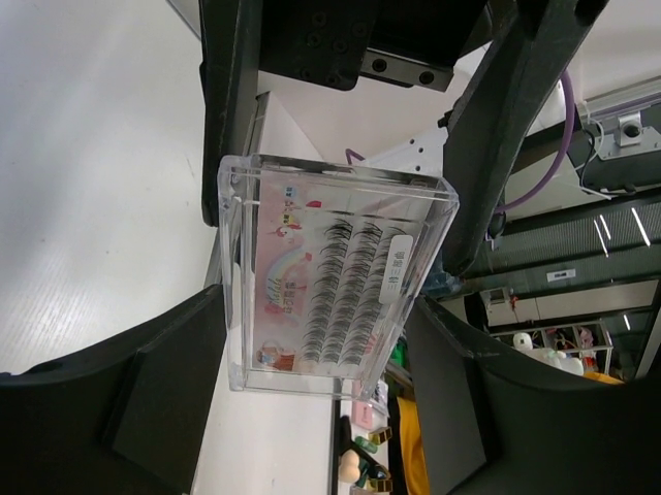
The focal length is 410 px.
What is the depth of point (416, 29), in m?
0.159
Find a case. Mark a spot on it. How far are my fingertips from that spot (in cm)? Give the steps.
Where the fingertips would meet: at (313, 296), depth ≈ 14.9 cm
Case: at (328, 246), depth ≈ 11.7 cm
Ahead = object depth − fingertip depth = 11.7 − 14.9 = -3.2 cm
Right of the fingertips ≈ 0.6 cm
Down from the fingertips ≈ -1.8 cm
Distance = √(ahead² + right² + down²) = √((-3.2)² + 0.6² + (-1.8)²) = 3.7 cm
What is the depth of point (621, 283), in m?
4.533
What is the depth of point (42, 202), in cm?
37.1
